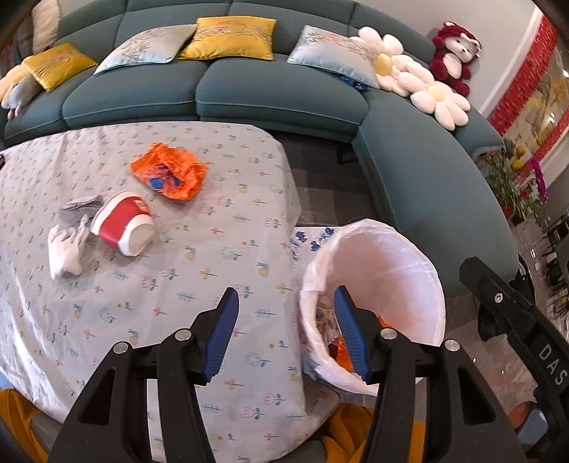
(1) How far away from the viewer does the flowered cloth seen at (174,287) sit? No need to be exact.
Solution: 10 in
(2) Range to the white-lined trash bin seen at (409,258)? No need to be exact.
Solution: 14 in
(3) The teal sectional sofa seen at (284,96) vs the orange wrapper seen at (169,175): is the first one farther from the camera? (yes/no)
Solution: Yes
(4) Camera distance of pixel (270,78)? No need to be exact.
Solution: 29 in
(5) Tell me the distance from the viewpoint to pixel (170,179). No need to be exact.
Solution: 13 in
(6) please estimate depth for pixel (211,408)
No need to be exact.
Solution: 7 in
